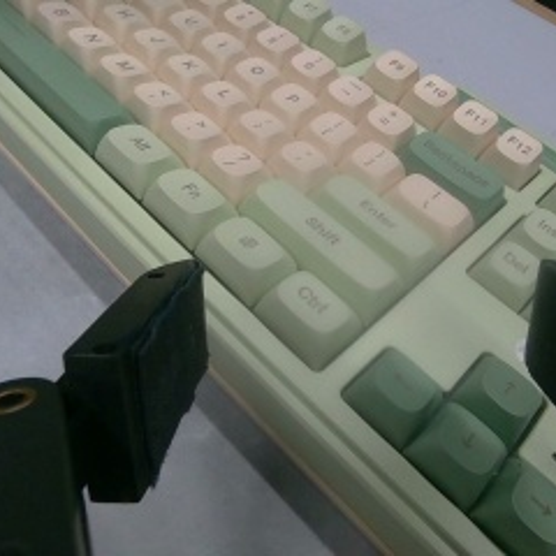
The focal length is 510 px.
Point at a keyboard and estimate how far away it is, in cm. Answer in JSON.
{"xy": [237, 140], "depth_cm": 16.2}
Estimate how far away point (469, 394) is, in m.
0.12
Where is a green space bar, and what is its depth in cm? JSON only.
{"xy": [82, 107], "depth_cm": 15.1}
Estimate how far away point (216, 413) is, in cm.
13.1
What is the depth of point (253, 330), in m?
0.12
